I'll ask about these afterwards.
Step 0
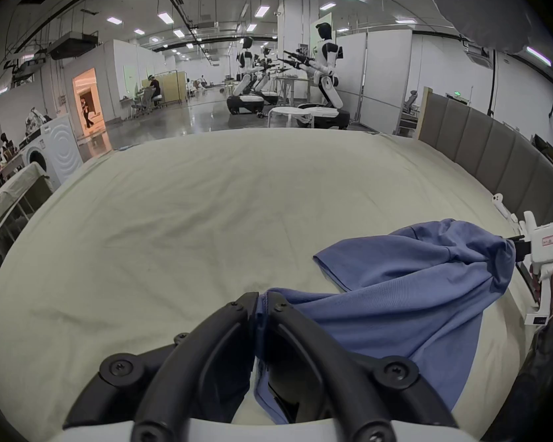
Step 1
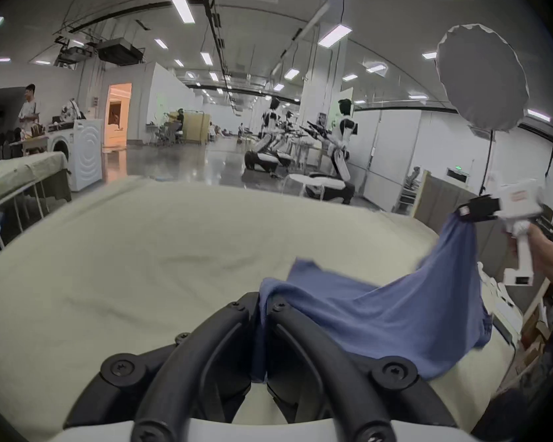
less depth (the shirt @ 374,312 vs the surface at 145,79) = shirt @ 374,312
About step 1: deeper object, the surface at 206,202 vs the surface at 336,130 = surface at 336,130
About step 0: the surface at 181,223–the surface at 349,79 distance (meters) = 4.041
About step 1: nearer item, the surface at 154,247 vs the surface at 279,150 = surface at 154,247
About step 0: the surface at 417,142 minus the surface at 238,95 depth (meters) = -2.176
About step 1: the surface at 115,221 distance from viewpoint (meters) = 0.430
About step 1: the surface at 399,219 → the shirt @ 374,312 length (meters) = 1.031
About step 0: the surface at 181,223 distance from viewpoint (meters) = 0.302
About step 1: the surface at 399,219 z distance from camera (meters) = 1.113
